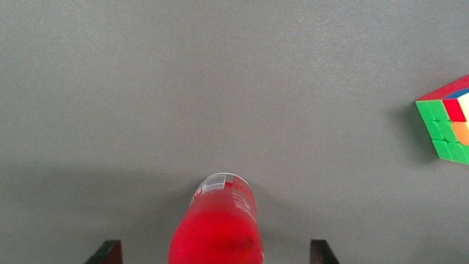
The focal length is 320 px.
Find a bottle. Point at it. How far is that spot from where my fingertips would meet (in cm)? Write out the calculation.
Where the fingertips would meet: at (212, 246), depth ≈ 15.5 cm
Bottle: at (214, 256), depth ≈ 14.9 cm
Ahead = object depth - fingertip depth = 14.9 - 15.5 = -0.6 cm
Right of the fingertips ≈ 0.1 cm
Down from the fingertips ≈ 0.3 cm
Distance = √(ahead² + right² + down²) = √((-0.6)² + 0.1² + 0.3²) = 0.7 cm
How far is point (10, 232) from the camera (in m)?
0.286
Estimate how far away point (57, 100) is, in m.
0.276
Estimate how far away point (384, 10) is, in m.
0.269
